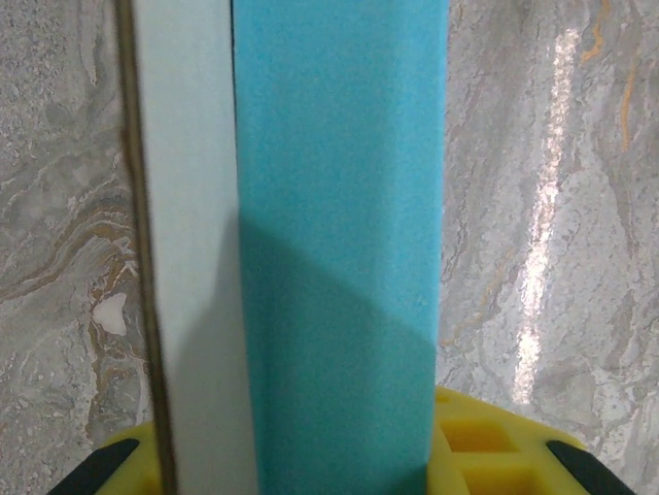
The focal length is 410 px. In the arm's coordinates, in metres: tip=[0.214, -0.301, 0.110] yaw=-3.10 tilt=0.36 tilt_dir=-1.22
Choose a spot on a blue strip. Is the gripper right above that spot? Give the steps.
Blue strip: at (340, 77)
Going straight down, the gripper lands at: (364, 303)
Gap right in the image ≈ 0.004 m
Gap up in the image ≈ 0.061 m
Image right, in the arm's axes = (cos(yaw), sin(yaw)) = (cos(-3.10), sin(-3.10)) = (-0.999, -0.042)
Image up, in the arm's axes = (-sin(yaw), cos(yaw)) = (0.042, -0.999)
Move = gap right · image right + gap up · image up = 0.004 · (-0.999, -0.042) + 0.061 · (0.042, -0.999) = (-0.001, -0.061) m
New position = tip + move = (0.214, -0.301) + (-0.001, -0.061) = (0.213, -0.362) m
Distance to move = √((-0.001)² + (-0.061)²) = 0.061 m
Lined up (within 0.02 m)? 0.061 ≥ 0.02, so no
